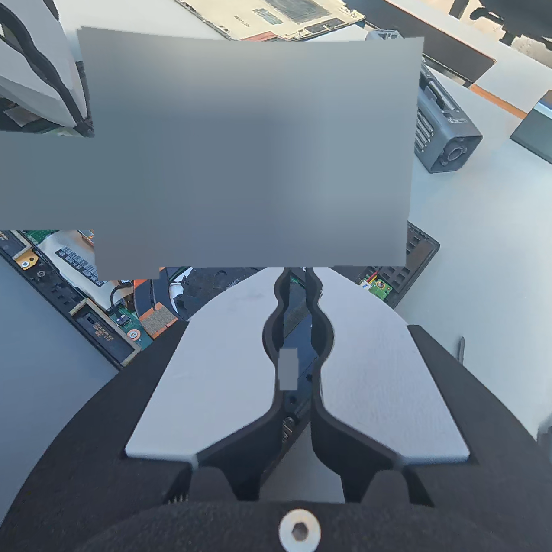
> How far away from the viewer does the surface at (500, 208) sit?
Approximately 30.3 cm.
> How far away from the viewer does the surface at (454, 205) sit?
Approximately 29.7 cm.
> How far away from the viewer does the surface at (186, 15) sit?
Approximately 40.0 cm.
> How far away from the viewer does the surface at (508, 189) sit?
Approximately 31.9 cm.
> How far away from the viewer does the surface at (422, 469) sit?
Approximately 5.9 cm.
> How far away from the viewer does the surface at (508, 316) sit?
Approximately 24.0 cm.
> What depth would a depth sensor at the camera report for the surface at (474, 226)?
Approximately 28.6 cm.
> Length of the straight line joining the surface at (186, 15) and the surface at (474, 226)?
Approximately 37.5 cm.
